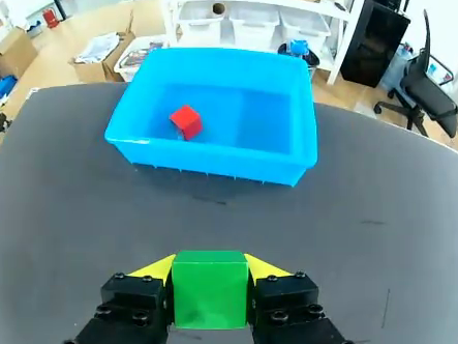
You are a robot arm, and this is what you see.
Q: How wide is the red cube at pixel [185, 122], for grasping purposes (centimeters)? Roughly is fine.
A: 3
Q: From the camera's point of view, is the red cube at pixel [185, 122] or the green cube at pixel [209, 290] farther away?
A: red cube
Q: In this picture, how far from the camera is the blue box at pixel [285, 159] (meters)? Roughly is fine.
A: 0.19
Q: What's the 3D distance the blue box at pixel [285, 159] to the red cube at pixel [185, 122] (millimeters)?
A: 132
